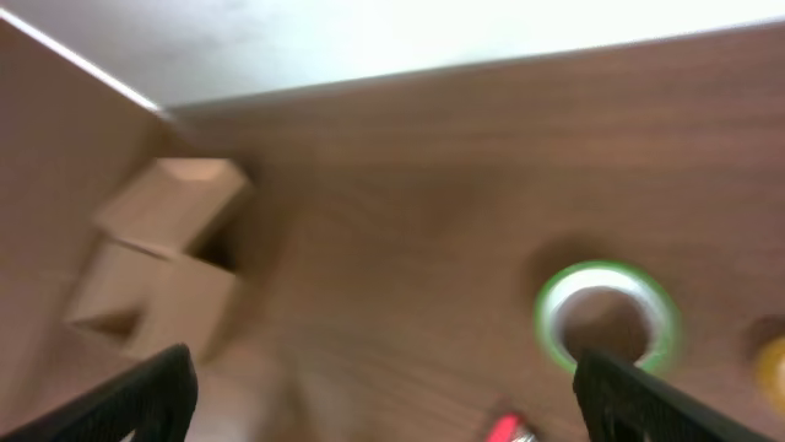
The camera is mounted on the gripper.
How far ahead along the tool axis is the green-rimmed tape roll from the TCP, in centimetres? Approx. 20cm.
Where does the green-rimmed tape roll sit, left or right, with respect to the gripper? Right.
